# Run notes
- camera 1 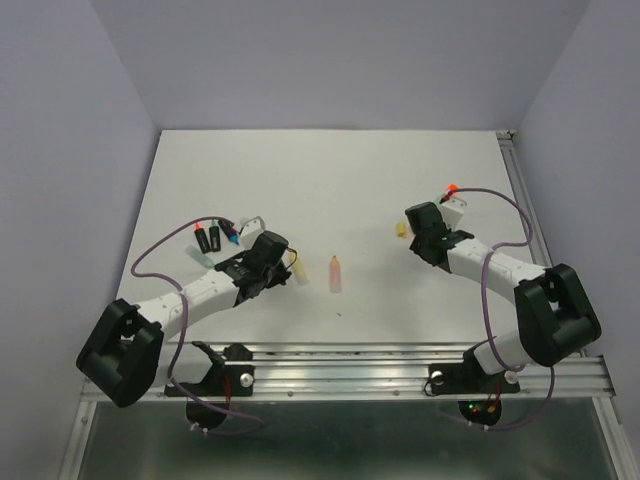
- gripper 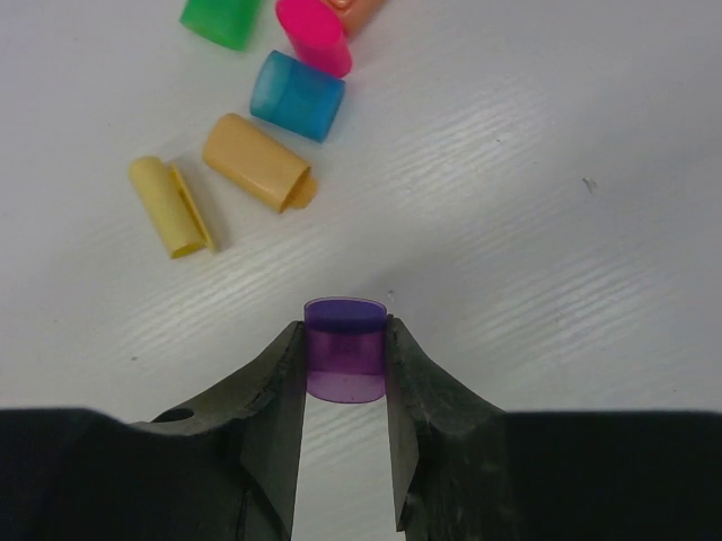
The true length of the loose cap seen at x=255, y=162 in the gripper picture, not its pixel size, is 5 centimetres.
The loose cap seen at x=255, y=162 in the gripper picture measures 2 centimetres across.
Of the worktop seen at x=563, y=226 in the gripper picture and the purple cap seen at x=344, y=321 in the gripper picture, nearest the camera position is the purple cap.
